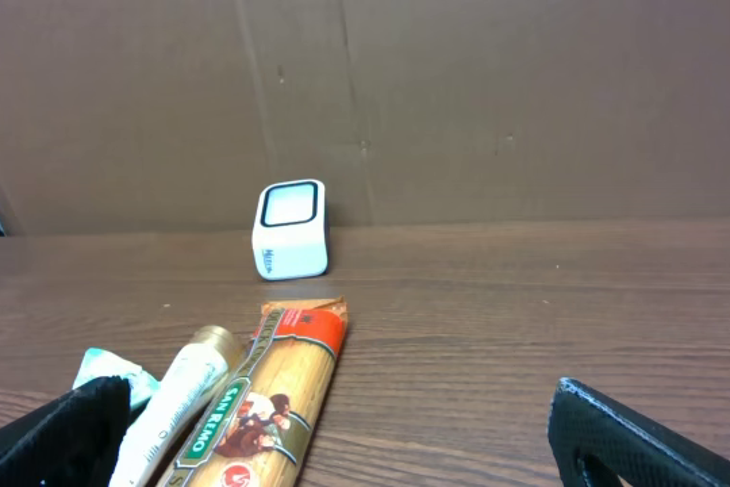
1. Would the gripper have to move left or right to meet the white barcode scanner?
Left.
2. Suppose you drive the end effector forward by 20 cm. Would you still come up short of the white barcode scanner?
Yes.
